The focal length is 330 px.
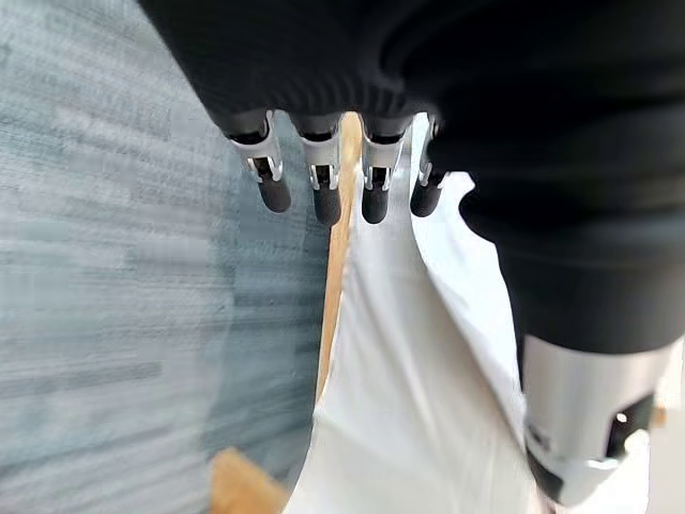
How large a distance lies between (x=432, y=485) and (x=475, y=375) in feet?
0.472

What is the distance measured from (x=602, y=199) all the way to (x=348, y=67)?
48 mm

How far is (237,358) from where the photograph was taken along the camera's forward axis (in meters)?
0.658

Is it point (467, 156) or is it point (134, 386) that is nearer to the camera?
point (467, 156)

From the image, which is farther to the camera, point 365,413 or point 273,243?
point 273,243

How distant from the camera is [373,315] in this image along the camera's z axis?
1.379ft

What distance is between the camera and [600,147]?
0.149 feet

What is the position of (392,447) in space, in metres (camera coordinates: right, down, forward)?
(0.051, 0.208, 0.408)

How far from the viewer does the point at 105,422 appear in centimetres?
52.0

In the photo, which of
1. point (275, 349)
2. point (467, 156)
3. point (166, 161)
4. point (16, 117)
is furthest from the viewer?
point (275, 349)

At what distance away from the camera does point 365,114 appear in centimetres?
7.6

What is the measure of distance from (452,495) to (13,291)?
58.8 cm

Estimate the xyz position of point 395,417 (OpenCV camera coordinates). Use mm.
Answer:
(55, 171, 407)

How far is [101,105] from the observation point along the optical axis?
0.451 meters

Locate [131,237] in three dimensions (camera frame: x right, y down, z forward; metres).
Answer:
(-0.328, -0.058, 0.503)

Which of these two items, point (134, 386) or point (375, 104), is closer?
point (375, 104)

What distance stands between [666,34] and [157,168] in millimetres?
591

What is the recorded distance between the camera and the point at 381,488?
0.413 meters

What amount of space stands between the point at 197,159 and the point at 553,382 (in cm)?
59.7

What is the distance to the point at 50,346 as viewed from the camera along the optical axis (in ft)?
1.510

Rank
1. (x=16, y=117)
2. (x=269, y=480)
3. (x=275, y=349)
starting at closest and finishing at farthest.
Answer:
(x=16, y=117)
(x=269, y=480)
(x=275, y=349)

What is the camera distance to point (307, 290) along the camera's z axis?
75.2 centimetres

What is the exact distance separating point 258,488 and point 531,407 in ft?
2.105
